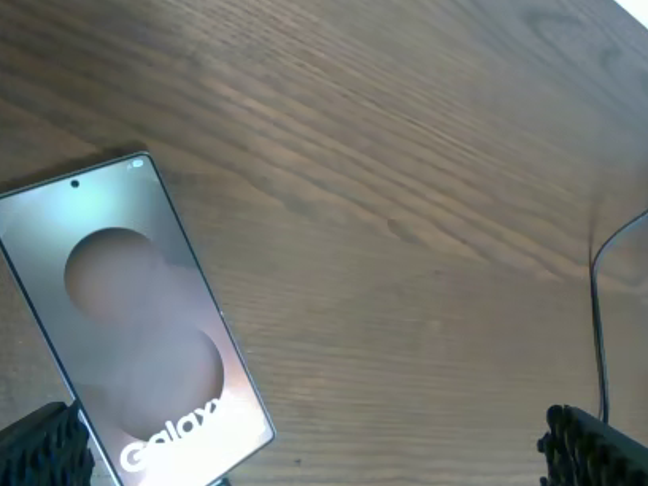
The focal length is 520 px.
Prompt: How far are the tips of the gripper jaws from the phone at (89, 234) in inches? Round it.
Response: 7

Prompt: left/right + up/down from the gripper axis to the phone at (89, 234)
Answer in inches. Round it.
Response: left by 4; down by 1

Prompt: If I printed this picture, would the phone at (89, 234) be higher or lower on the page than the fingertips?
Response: higher

